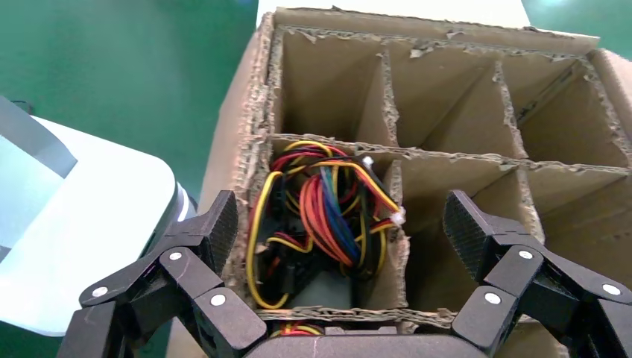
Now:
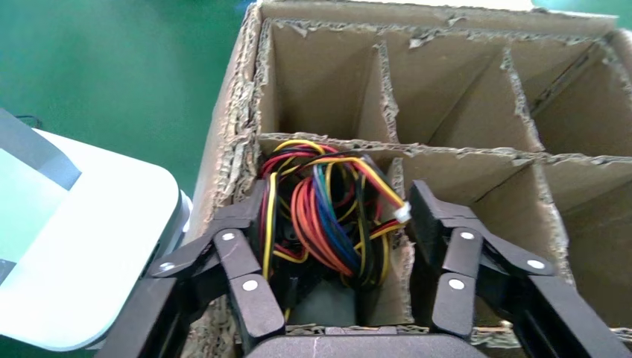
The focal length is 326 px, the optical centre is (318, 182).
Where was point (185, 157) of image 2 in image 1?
[181, 148]
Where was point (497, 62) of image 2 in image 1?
[489, 74]
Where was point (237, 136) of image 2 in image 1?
[253, 135]
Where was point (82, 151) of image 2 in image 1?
[79, 139]
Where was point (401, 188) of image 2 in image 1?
[399, 188]
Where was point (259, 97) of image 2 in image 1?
[272, 99]
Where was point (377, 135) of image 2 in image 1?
[378, 137]
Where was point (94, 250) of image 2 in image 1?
[89, 238]
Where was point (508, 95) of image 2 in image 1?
[498, 106]
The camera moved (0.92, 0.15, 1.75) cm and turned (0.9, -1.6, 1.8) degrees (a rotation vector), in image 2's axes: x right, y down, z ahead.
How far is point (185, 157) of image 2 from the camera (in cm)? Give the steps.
Match in image 1: (181, 148)
Lens distortion: small
Corrected for the turn = (181, 148) rotated by (-0.9, 1.6, -1.8) degrees = (191, 158)
Disparity in x = 191 - 185 = 6 px, too small to triangulate
Estimated depth ≈ 112.5 cm
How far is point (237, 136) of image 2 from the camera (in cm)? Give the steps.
Match in image 1: (253, 135)
Lens distortion: small
Corrected for the turn = (253, 135) rotated by (-0.9, 1.6, -1.8) degrees = (261, 142)
Disparity in x = 261 - 237 = 24 px
Pixels from centre = 261 - 318 = -57 px
Depth = (focal length · move right - pixels from centre · move ahead) / disparity = (326 · 0.92 - (-57) · 1.75) / 24 = (299.92 - (-99.75)) / 24 = 399.67 / 24 = 16.7 cm
